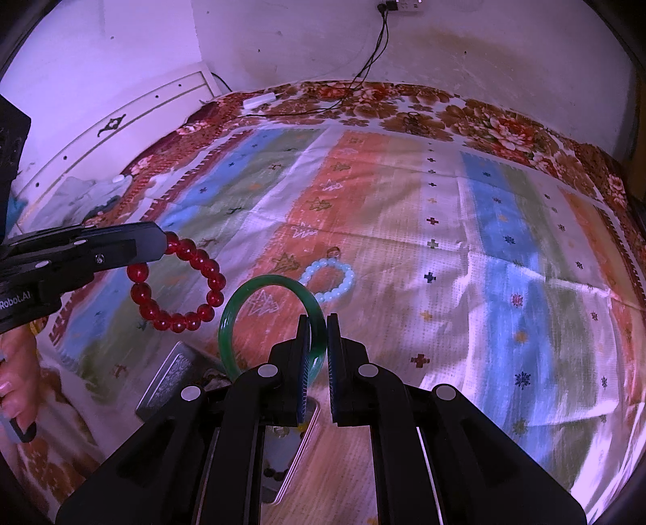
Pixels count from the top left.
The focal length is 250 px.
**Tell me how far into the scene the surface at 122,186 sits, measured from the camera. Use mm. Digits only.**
543

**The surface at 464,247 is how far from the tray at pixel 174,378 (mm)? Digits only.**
393

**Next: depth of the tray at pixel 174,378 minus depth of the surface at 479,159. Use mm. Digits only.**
-323

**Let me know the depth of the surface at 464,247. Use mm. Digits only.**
318

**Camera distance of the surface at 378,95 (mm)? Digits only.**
758

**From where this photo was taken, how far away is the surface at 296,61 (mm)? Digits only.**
799

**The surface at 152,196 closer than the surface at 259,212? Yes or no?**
No

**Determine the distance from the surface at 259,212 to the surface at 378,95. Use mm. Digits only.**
724

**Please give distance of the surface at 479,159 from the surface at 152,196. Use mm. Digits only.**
849

